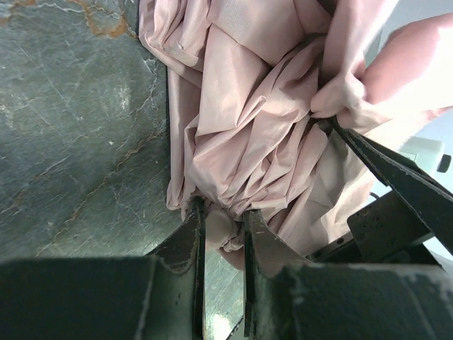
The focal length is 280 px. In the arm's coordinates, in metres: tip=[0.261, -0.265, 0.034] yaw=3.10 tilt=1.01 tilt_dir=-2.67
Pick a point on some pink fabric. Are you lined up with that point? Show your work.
Pink fabric: pixel (249, 63)
Where the gripper would land if it went straight down: (226, 207)
Offset right in the image ≈ 0.018 m
Offset up in the image ≈ 0.072 m
Image right, in the arm's axes = (cos(yaw), sin(yaw)) = (cos(3.10), sin(3.10)) = (-0.999, 0.042)
Image up, in the arm's axes = (-sin(yaw), cos(yaw)) = (-0.042, -0.999)
Move = offset right × image right + offset up × image up = 0.018 × (-0.999, 0.042) + 0.072 × (-0.042, -0.999) = (-0.021, -0.071) m
New position = tip + move = (0.261, -0.265) + (-0.021, -0.071) = (0.240, -0.336) m
Distance to move = √((-0.021)² + (-0.071)²) = 0.074 m
Lined up (within 0.02 m)? 0.074 ≥ 0.02, so no
